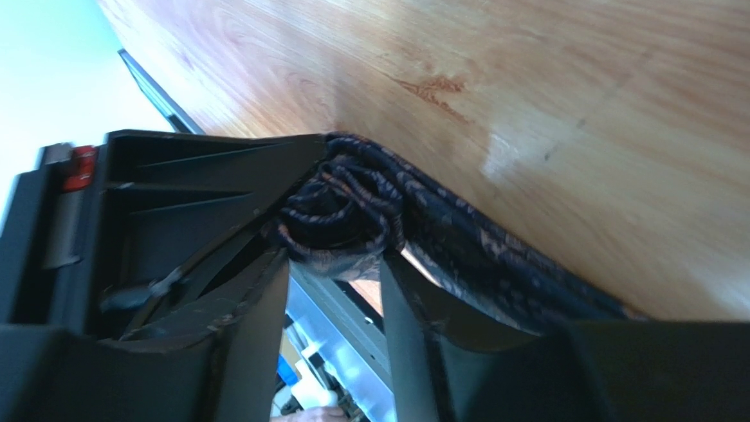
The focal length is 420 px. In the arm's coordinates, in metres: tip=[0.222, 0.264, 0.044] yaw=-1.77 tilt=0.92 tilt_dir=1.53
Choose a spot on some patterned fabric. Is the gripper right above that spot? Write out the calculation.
Patterned fabric: at (371, 206)
Where the gripper would land: (331, 252)
Offset right in the image ≈ 0.002 m
Offset up in the image ≈ 0.017 m
Image right, in the arm's axes = (cos(yaw), sin(yaw)) = (cos(-1.77), sin(-1.77)) = (-0.198, -0.980)
Image up, in the arm's axes = (-sin(yaw), cos(yaw)) = (0.980, -0.198)
Move = offset right × image right + offset up × image up = 0.002 × (-0.198, -0.980) + 0.017 × (0.980, -0.198) = (0.016, -0.005) m
New position = tip + move = (0.222, 0.264) + (0.016, -0.005) = (0.238, 0.259) m
Distance to move = √(0.016² + (-0.005)²) = 0.017 m
Lined up (within 0.02 m)? 0.017 < 0.02, so yes
